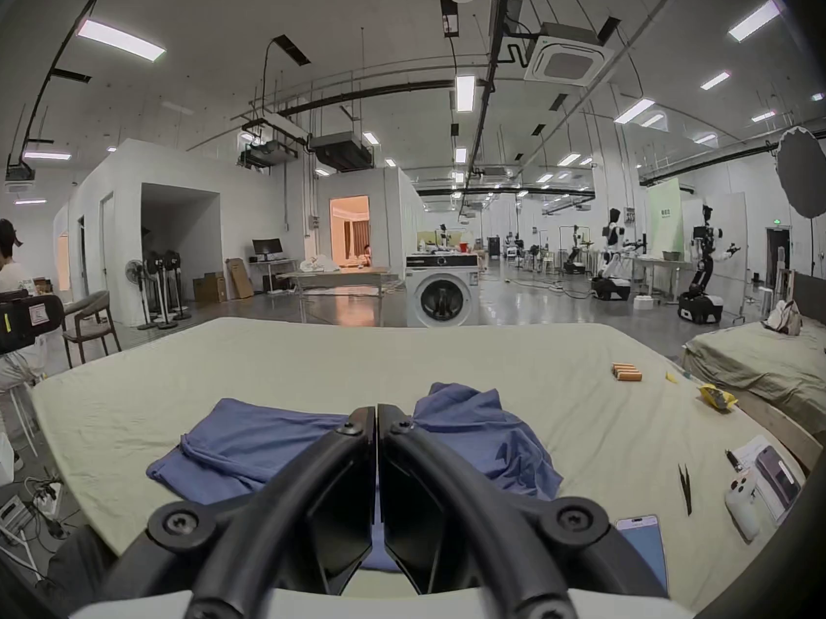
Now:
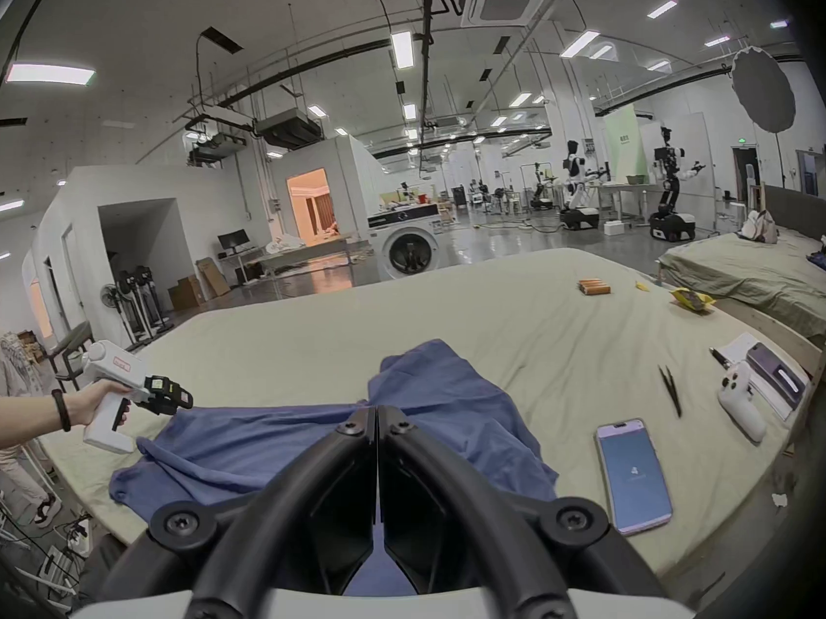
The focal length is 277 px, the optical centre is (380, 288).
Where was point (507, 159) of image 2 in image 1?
[547, 217]
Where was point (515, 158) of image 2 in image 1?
[554, 217]
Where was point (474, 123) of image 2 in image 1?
[520, 176]
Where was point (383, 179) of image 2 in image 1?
[422, 217]
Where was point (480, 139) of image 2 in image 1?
[523, 192]
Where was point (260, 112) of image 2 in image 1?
[317, 129]
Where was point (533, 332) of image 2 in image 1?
[567, 414]
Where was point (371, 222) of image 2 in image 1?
[409, 262]
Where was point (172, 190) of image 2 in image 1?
[217, 185]
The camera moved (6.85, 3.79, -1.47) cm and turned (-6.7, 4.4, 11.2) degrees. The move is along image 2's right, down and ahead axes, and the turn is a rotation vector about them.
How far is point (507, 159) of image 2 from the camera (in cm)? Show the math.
In image 1: (547, 217)
Lens distortion: too large to triangulate
Estimated depth ≈ 745.5 cm
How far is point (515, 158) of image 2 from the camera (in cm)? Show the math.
In image 1: (554, 217)
Lens distortion: too large to triangulate
Estimated depth ≈ 736.6 cm
